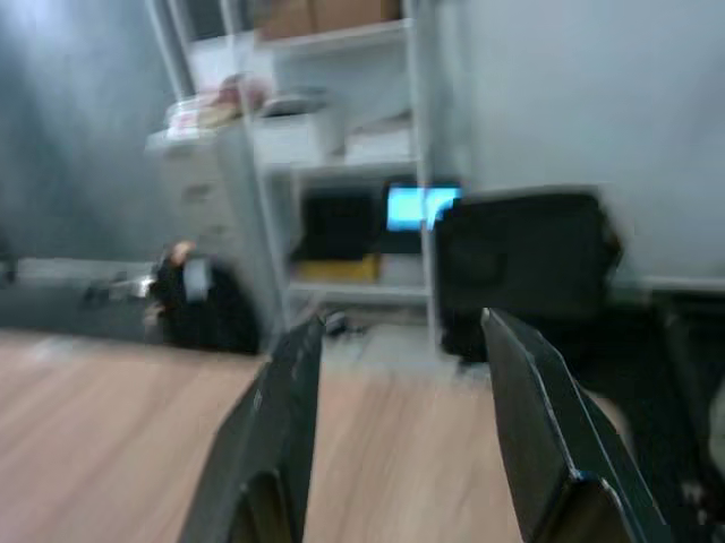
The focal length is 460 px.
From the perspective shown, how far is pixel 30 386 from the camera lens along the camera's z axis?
1.333 feet

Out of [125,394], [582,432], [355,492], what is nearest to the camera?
[582,432]

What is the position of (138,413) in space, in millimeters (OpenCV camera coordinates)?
(-174, 109, 349)

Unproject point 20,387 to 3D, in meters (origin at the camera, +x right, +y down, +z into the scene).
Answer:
(-0.307, 0.104, 0.406)

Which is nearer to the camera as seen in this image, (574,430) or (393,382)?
(574,430)

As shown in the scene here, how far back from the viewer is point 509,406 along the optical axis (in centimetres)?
8.7

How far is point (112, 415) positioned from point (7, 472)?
7.0cm

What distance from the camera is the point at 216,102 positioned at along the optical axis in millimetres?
1263

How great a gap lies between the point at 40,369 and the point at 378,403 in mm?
334

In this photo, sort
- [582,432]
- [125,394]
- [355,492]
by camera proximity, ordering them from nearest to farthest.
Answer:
[582,432], [355,492], [125,394]

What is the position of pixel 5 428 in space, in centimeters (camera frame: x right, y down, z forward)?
(-28.5, 12.5, 36.1)

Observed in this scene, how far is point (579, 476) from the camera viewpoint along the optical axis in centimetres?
6.2

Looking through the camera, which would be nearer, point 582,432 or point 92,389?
point 582,432

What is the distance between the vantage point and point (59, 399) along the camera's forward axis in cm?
38.3

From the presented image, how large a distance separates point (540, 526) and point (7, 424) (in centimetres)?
43.8

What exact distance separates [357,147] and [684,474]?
39.69 inches

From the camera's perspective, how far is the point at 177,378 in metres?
0.381

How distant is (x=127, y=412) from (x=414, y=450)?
0.226 m

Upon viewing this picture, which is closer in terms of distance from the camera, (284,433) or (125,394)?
(284,433)

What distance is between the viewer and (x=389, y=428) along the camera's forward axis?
0.976 ft

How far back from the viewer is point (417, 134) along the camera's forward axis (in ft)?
3.647

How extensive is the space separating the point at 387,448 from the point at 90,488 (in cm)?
19.6

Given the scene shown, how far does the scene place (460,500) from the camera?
0.801 ft
